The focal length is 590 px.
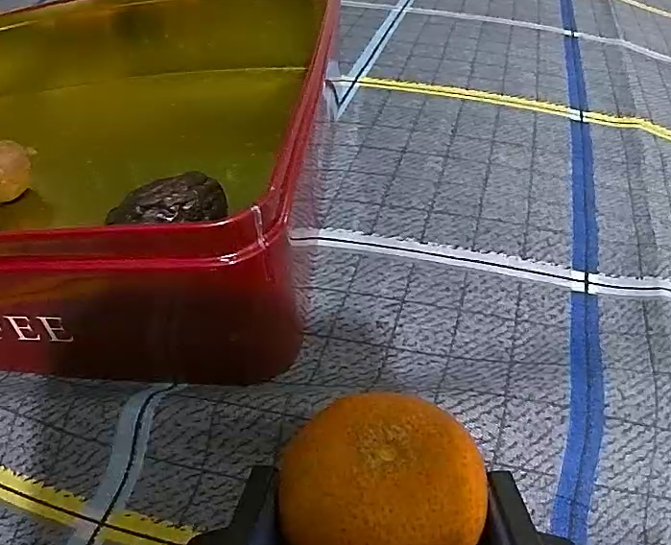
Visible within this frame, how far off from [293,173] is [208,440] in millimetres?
66

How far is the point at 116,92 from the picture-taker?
0.270 meters

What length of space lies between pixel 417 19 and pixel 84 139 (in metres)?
0.201

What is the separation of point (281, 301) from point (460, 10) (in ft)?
0.933

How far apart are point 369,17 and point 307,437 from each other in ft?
0.954

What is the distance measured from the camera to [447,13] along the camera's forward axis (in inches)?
13.31

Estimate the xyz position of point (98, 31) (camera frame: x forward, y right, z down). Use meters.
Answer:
(0.260, -0.118, -0.121)

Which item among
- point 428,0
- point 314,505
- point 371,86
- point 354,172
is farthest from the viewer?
point 428,0

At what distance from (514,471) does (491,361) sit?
33 millimetres

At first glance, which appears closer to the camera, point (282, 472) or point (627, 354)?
point (282, 472)

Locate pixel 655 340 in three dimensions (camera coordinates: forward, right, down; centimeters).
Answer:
(15.3, 9.2, 1.8)

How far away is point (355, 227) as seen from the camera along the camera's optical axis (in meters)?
0.191

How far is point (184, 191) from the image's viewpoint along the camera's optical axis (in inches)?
6.32

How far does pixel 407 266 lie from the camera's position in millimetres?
177

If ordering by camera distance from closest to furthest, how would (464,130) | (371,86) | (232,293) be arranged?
(232,293)
(464,130)
(371,86)

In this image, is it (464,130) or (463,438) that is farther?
(464,130)

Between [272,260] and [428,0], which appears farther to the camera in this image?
[428,0]

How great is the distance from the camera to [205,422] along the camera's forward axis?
140 mm

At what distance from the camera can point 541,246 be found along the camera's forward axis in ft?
0.600

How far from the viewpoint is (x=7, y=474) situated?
12.9 centimetres

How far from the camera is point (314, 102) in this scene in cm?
15.7

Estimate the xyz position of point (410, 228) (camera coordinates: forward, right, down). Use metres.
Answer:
(0.190, 0.024, -0.014)

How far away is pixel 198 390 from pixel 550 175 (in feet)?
0.489
